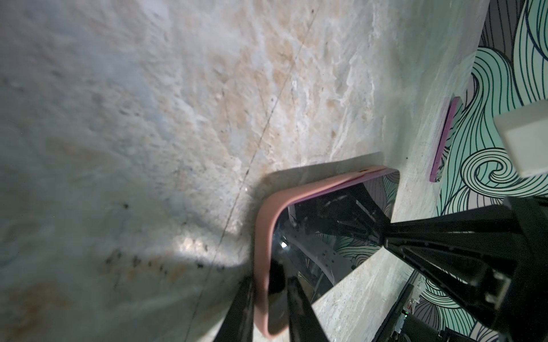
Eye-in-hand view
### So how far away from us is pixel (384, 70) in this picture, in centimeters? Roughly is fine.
Around 15 centimeters.

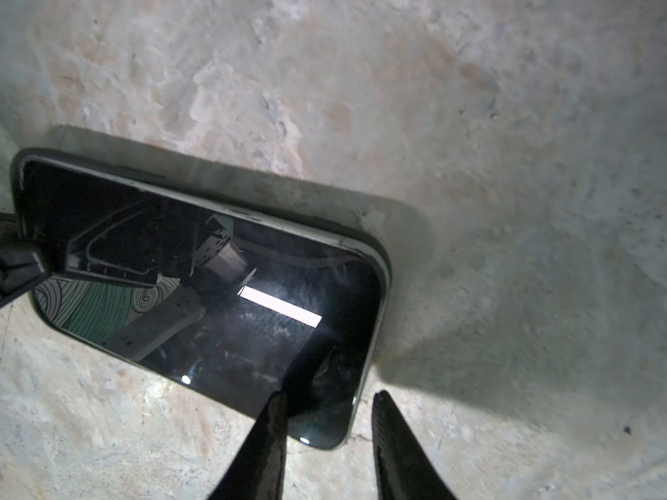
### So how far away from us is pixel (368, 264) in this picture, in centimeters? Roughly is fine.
Around 9 centimeters.

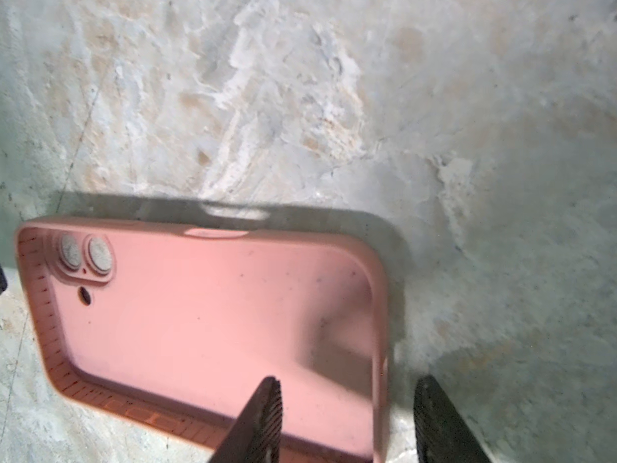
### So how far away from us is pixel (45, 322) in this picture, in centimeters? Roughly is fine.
Around 16 centimeters.

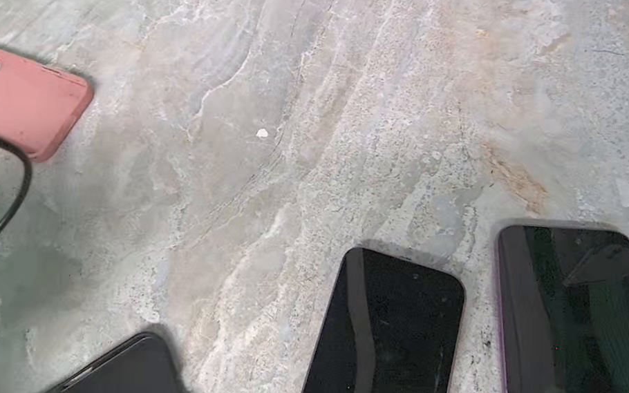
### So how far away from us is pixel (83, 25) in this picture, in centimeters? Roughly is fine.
Around 41 centimeters.

